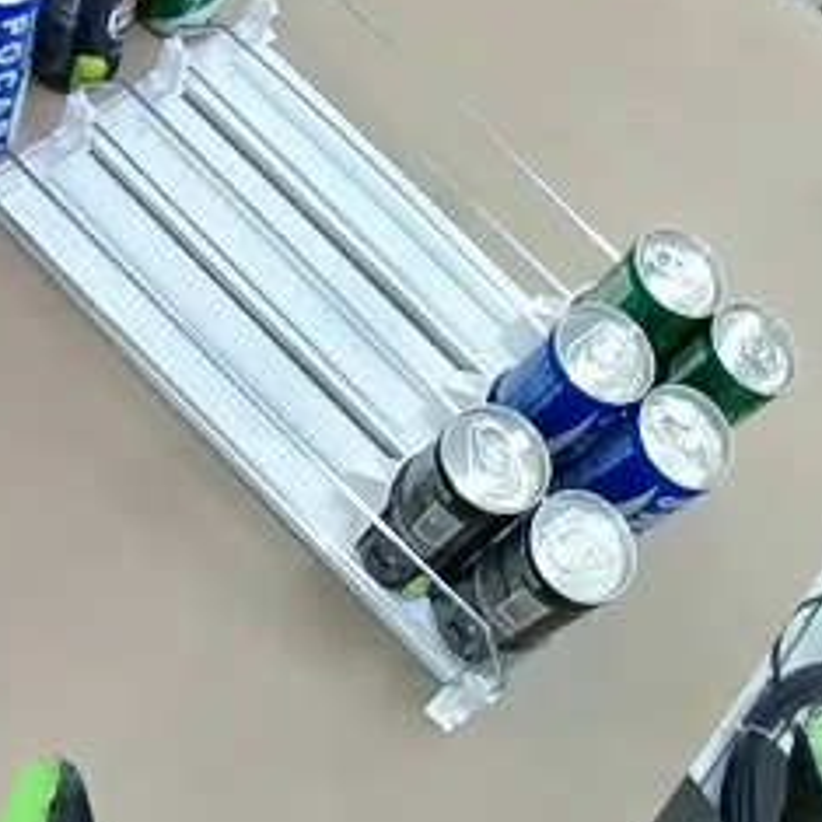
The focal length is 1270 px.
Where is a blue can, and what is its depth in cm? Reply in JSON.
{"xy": [592, 369], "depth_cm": 56.2}
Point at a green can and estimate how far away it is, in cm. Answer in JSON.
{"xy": [739, 365], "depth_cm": 59.4}
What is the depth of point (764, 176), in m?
0.88
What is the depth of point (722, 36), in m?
0.94
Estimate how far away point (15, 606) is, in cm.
57.6
